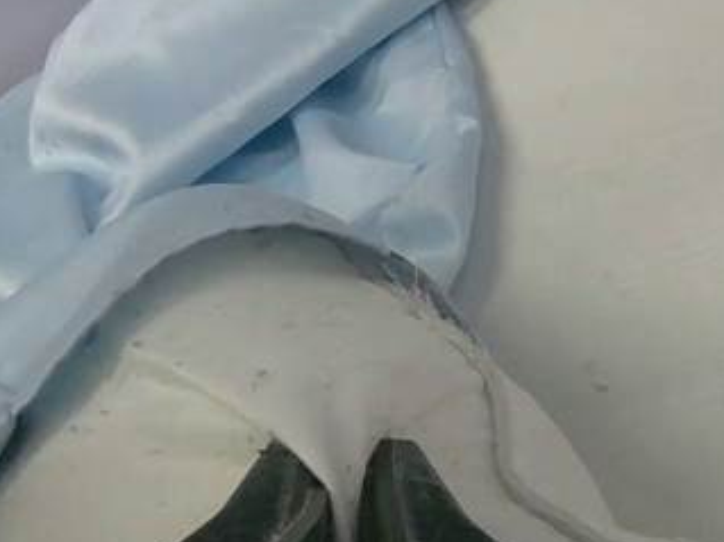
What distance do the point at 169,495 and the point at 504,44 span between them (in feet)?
0.884

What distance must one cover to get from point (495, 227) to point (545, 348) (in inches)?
2.06

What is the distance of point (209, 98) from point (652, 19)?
186 millimetres

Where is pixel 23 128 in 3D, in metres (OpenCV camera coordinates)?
(-0.186, -0.078, 0.547)

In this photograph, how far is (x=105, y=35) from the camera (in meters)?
0.487

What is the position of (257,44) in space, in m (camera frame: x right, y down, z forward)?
(-0.043, -0.094, 0.420)

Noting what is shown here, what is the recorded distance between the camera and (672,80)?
32.7cm

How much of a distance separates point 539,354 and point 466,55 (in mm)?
130

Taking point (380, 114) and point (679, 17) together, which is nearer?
point (679, 17)

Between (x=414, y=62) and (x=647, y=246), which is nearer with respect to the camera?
(x=647, y=246)

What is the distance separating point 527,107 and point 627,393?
0.120m

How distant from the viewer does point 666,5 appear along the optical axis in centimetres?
34.1

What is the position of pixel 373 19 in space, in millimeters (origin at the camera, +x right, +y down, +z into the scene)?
(5, -98, 395)

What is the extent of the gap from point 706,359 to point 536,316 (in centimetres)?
5.9

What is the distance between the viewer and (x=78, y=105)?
491 millimetres

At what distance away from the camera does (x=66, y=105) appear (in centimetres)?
50.0

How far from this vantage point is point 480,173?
14.10 inches

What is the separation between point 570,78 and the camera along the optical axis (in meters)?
0.354

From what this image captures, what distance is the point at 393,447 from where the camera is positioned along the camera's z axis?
0.133m

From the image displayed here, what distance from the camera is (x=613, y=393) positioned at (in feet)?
0.953
